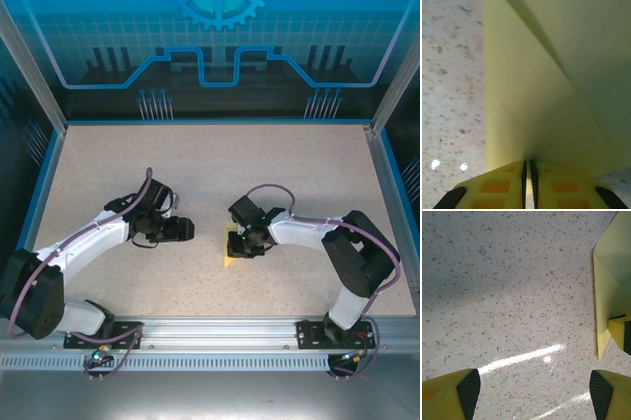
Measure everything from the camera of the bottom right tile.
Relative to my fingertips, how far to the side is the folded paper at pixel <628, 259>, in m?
right 0.123 m
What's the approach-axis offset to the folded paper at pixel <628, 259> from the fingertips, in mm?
167 mm
